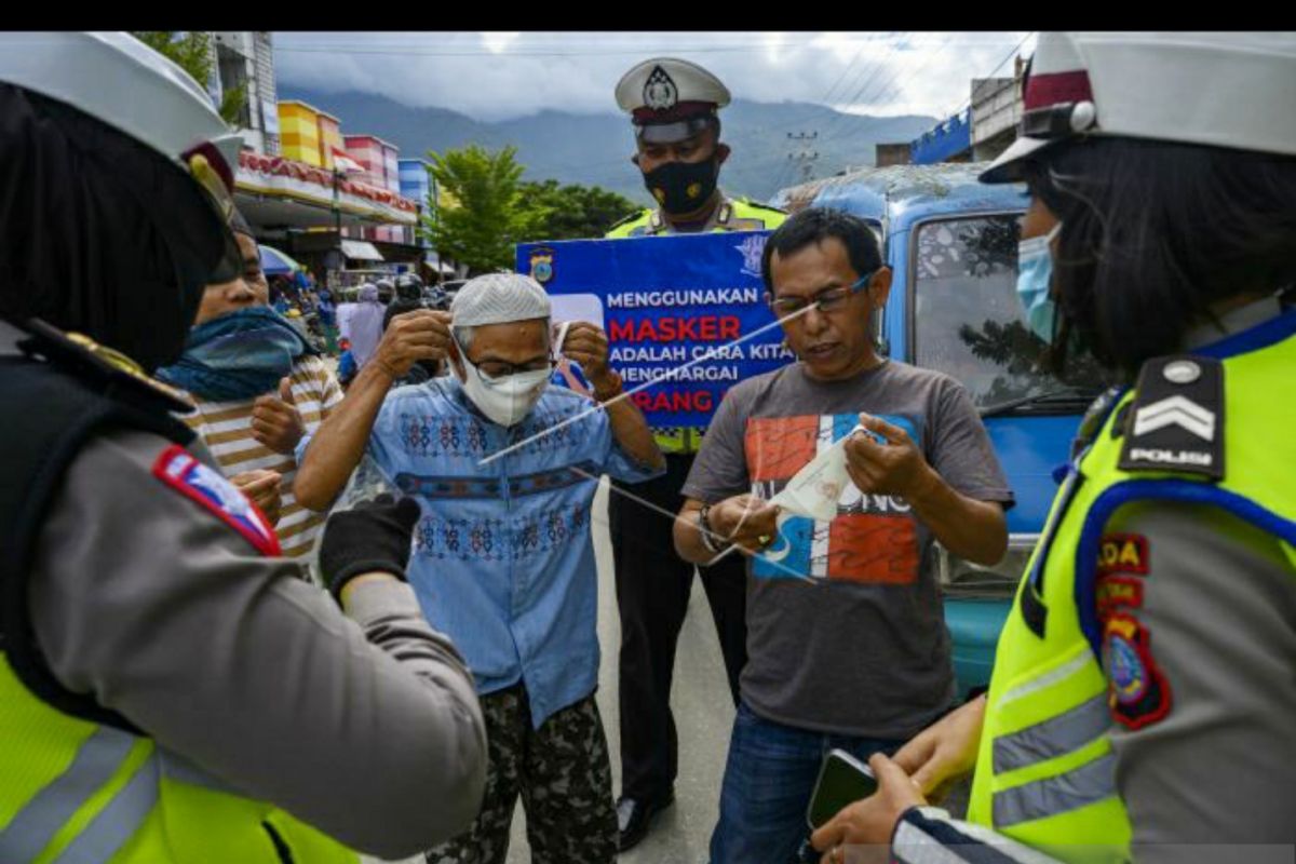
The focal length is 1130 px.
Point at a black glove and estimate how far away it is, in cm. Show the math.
Position in the image: (367, 540)
Opposite edges: (323, 572), (417, 504)
Span in the image = sqrt((417 - 323)^2 + (572 - 504)^2) = 116 px
True span ≈ 10.9 cm
Distance from the camera = focal length * true span / span in the image = 1130 * 10.9 / 116 = 106.2 cm
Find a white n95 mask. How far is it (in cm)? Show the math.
Position in the image: (503, 391)
Opposite edges: (464, 382), (539, 400)
Span in the image = sqrt((539 - 464)^2 + (400 - 382)^2) = 77 px
True span ≈ 11.7 cm
Distance from the camera = focal length * true span / span in the image = 1130 * 11.7 / 77 = 171.7 cm
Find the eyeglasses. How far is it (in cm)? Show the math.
Position in the image: (819, 298)
Opposite edges: (773, 311), (876, 271)
Span in the image = sqrt((876 - 773)^2 + (311 - 271)^2) = 110 px
True span ≈ 16.0 cm
Distance from the camera = focal length * true span / span in the image = 1130 * 16.0 / 110 = 164.4 cm
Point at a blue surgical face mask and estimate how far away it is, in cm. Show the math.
Position in the image: (1037, 283)
Opposite edges: (1036, 238), (1041, 338)
Span in the image = sqrt((1041 - 1036)^2 + (338 - 238)^2) = 100 px
True span ≈ 9.7 cm
Distance from the camera = focal length * true span / span in the image = 1130 * 9.7 / 100 = 109.6 cm
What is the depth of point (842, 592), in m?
1.580
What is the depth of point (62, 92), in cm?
88.4
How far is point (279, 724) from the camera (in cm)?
83.4
